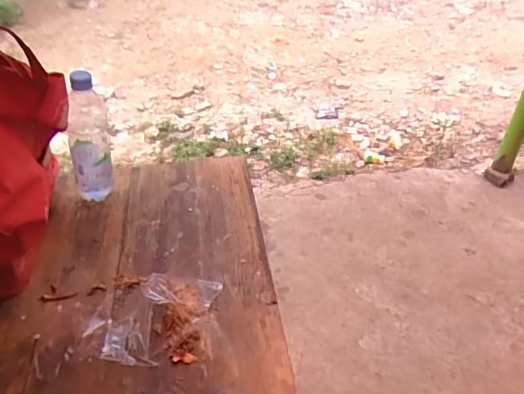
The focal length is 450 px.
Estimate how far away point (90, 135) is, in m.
0.708
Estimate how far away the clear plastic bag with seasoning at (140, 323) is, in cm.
59.4
